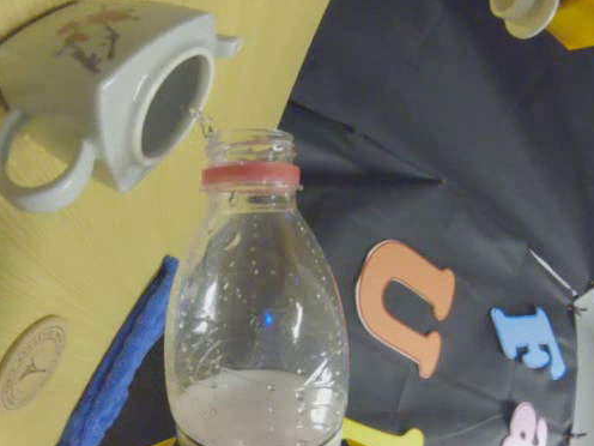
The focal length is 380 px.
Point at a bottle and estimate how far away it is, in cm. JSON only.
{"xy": [258, 363], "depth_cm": 10.5}
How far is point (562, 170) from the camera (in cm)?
90.5
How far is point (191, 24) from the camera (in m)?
0.101
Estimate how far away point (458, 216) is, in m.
1.126
